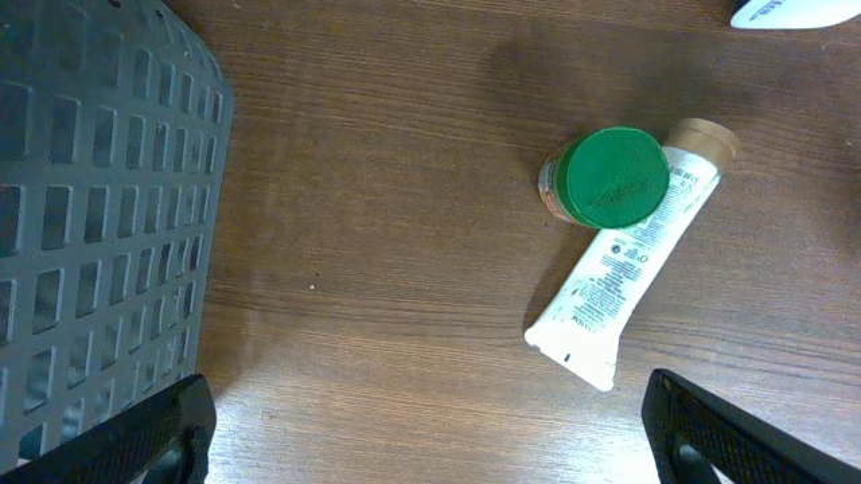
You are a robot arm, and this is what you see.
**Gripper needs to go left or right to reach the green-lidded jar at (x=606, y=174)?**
Right.

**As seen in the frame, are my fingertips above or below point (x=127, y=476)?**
In the frame, the fingertips are above point (x=127, y=476).

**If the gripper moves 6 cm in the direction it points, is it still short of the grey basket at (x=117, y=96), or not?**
Yep.

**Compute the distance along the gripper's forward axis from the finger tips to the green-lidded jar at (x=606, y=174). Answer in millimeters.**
Estimated 197 mm.

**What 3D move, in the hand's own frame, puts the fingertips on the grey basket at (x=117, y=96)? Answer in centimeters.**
The TCP reaches the grey basket at (x=117, y=96) after a tool-frame translation of 14.8 cm to the left, 4.5 cm up and 14.2 cm forward.

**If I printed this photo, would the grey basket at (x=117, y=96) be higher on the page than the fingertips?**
Yep.

